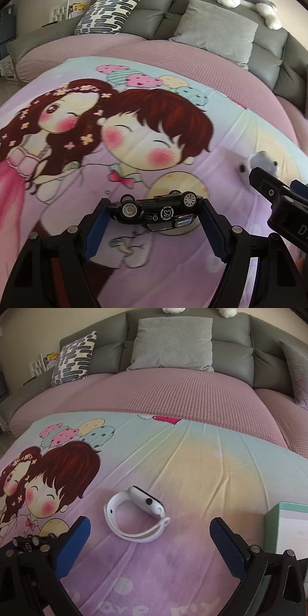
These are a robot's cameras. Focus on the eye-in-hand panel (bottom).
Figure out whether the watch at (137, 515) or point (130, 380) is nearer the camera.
the watch at (137, 515)
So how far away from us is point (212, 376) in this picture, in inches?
18.0 inches
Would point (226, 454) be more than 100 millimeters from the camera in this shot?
yes
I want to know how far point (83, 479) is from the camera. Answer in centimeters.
17.1 centimeters
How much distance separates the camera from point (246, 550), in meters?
0.059 meters
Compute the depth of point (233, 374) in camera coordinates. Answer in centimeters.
55.2 centimeters
